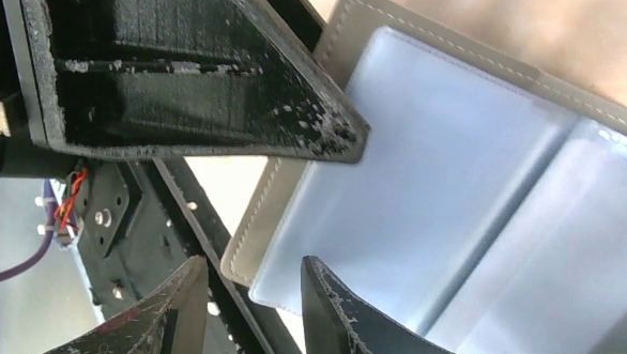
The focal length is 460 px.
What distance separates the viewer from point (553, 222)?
0.426 ft

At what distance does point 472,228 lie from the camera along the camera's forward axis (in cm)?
13.9

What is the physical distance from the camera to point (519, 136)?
13.0cm

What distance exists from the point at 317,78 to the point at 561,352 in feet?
0.32

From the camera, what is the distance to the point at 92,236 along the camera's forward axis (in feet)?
1.10

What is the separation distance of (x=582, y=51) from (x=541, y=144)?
1.27 inches

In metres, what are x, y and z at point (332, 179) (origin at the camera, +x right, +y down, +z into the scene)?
(0.005, 0.001, 0.136)

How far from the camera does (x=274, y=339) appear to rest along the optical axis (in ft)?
0.74

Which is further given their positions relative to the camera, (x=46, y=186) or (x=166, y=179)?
(x=46, y=186)

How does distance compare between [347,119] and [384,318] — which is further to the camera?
[347,119]

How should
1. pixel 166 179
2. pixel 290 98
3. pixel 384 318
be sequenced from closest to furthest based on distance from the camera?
pixel 384 318 < pixel 290 98 < pixel 166 179

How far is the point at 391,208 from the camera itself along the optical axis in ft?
0.46

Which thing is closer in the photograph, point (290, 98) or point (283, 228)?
point (290, 98)

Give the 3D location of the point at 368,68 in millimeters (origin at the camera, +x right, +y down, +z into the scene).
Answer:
(14, -28, 126)

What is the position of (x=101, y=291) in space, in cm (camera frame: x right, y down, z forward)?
(-15.9, 8.6, 32.8)

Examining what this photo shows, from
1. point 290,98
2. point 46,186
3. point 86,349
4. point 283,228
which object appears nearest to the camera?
point 86,349

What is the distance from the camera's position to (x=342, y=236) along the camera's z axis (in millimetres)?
143

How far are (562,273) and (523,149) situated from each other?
0.03m

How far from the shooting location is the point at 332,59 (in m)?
0.13

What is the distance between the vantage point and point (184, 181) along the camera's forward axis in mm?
281

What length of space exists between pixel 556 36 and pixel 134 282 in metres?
0.27

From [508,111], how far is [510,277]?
47mm
